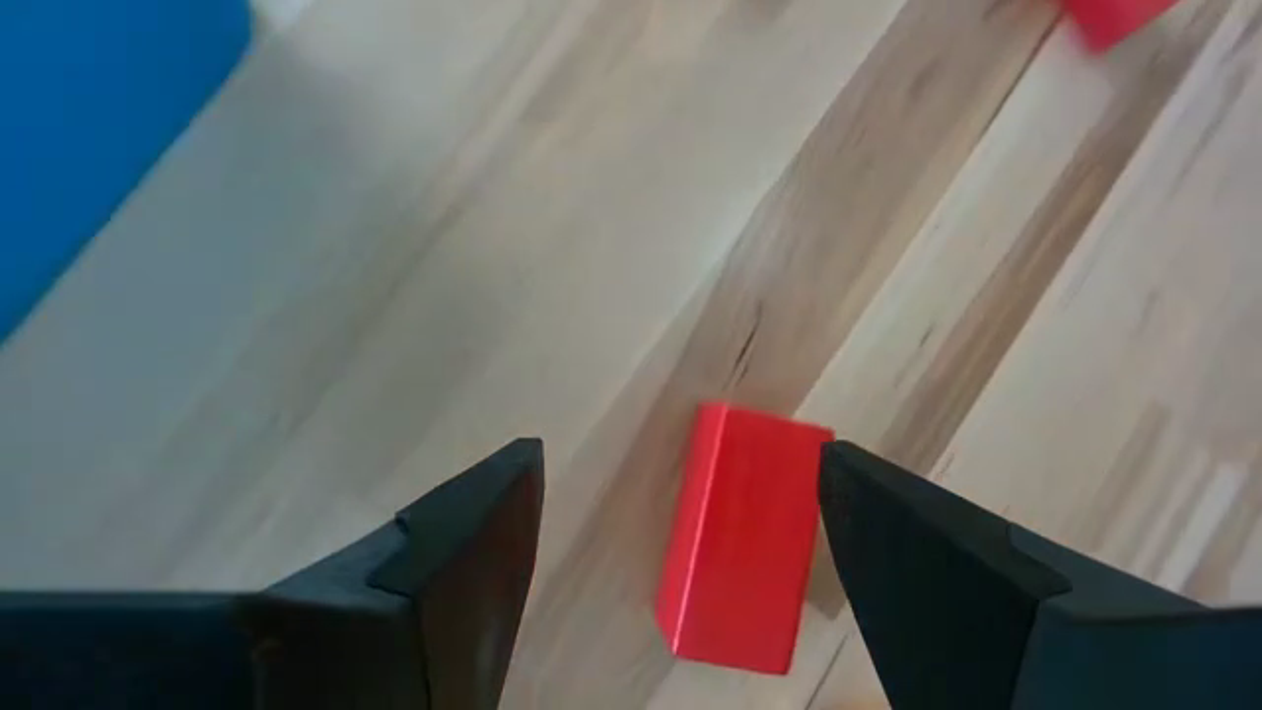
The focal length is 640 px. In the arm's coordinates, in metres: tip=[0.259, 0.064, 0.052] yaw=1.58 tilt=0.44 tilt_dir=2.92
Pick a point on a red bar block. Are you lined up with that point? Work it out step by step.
Red bar block: pixel (742, 533)
Going straight down, the gripper lands at: (648, 450)
Error right in the image ≈ 0.020 m
Error up in the image ≈ -0.018 m
Image right, in the arm's axes = (cos(yaw), sin(yaw)) = (cos(1.58), sin(1.58)) = (-0.009, 1.000)
Image up, in the arm's axes = (-sin(yaw), cos(yaw)) = (-1.000, -0.009)
Move = error right × image right + error up × image up = 0.020 × (-0.009, 1.000) + (-0.018) × (-1.000, -0.009) = (0.018, 0.020) m
New position = tip + move = (0.259, 0.064) + (0.018, 0.020) = (0.277, 0.084) m
Length of the move = √(0.018² + 0.020²) = 0.027 m
Lined up (within 0.02 m)? 0.027 ≥ 0.02, so no
